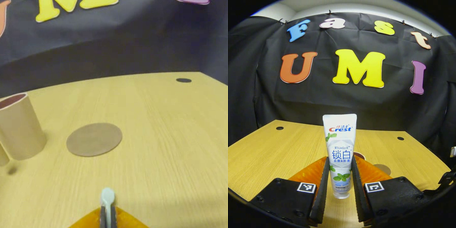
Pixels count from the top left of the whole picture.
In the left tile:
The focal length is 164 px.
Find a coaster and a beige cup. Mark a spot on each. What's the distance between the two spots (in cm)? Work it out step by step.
Coaster: pixel (94, 139), depth ≈ 26.6 cm
Beige cup: pixel (18, 126), depth ≈ 21.2 cm
Difference in the image plane ≈ 11.2 cm
Depth difference = 26.6 - 21.2 = 5.4 cm
Straight-line distance = sqrt(difference in the image plane^2 + depth difference^2) = sqrt(11.2^2 + 5.4^2) = 12.4 cm
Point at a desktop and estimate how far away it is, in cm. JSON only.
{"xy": [216, 152], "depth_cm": 19.7}
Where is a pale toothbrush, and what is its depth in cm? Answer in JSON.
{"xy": [107, 198], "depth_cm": 15.3}
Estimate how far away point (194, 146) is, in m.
0.22
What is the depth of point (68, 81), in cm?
65.6
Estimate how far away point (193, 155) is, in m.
0.20
